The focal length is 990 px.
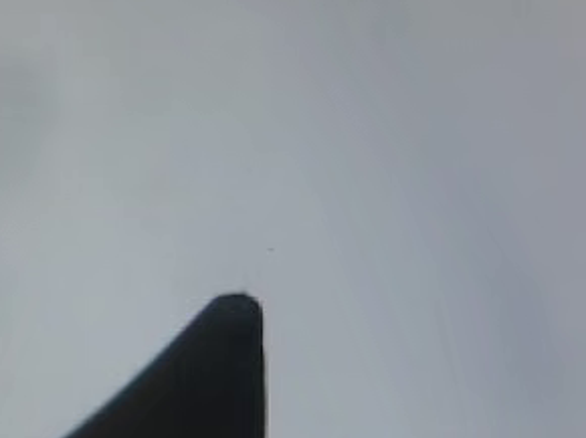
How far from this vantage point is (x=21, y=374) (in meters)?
0.357

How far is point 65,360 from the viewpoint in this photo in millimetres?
356

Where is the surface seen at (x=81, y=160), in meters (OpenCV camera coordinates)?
(-0.071, -0.021, 0.351)

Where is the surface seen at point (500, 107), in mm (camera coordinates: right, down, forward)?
(72, -39, 343)

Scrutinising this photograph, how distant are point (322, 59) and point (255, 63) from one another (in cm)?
2.3

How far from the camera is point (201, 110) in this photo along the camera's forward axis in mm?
348

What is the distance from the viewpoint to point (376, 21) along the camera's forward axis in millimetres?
343

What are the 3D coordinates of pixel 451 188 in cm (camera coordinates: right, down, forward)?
(5.5, -1.0, 34.5)

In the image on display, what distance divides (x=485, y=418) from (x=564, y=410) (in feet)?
0.092

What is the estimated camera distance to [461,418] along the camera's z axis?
0.351 meters

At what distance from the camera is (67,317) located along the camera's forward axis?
1.164 ft

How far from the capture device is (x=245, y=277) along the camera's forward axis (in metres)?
0.351

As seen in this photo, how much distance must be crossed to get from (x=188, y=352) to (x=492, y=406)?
0.262 metres

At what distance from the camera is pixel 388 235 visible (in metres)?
0.348

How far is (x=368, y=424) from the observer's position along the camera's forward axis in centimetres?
35.3

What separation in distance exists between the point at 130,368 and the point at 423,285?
102 millimetres

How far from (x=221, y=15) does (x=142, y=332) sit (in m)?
0.111

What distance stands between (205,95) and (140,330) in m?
0.082
